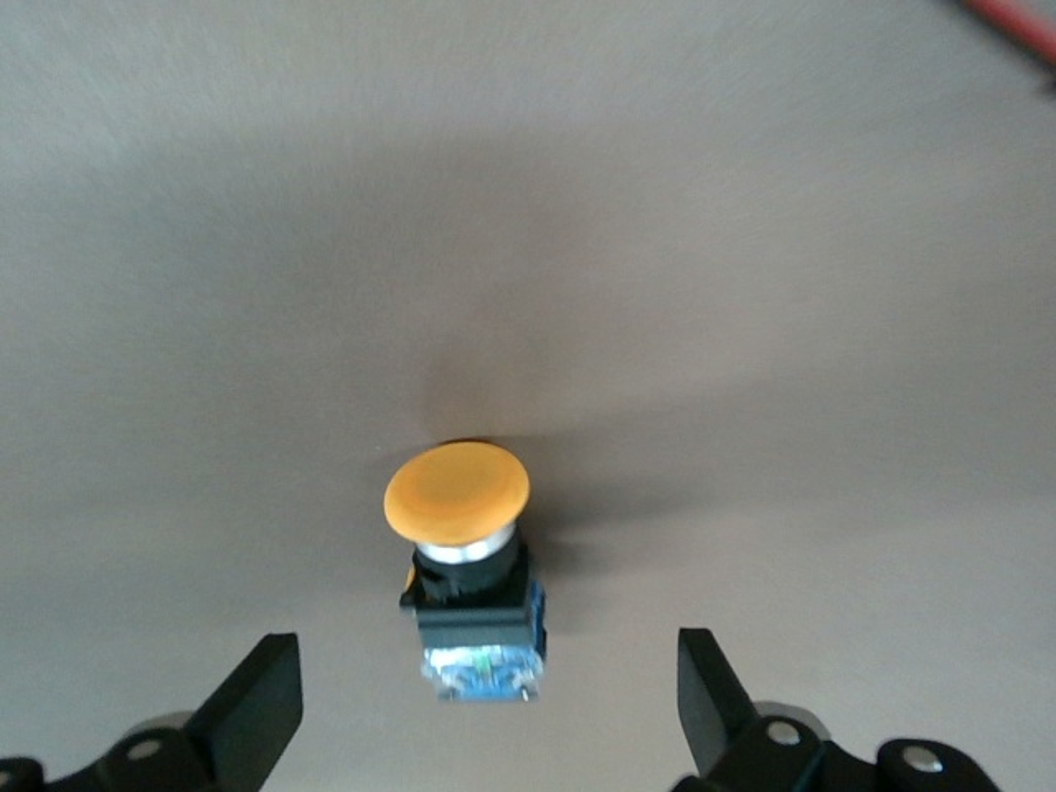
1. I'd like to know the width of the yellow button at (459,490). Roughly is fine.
4 cm
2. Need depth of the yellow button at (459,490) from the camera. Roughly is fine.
17 cm
